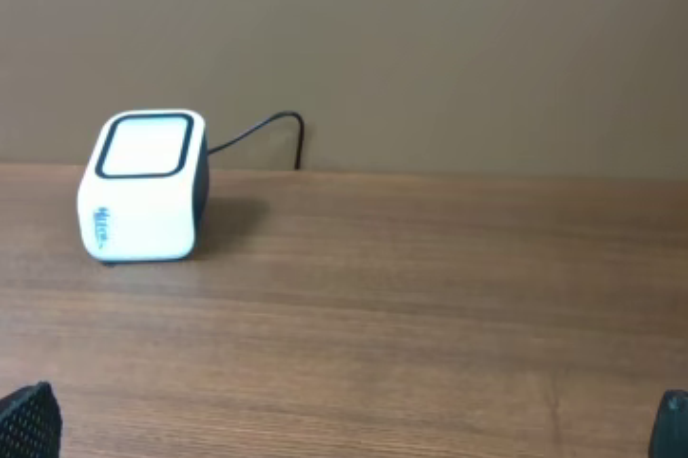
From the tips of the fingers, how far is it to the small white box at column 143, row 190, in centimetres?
41.1 cm away.
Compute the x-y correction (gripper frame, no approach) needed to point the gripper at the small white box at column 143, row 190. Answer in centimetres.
You'd move 16.5 cm left and 12.4 cm down.
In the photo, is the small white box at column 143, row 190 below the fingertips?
No.
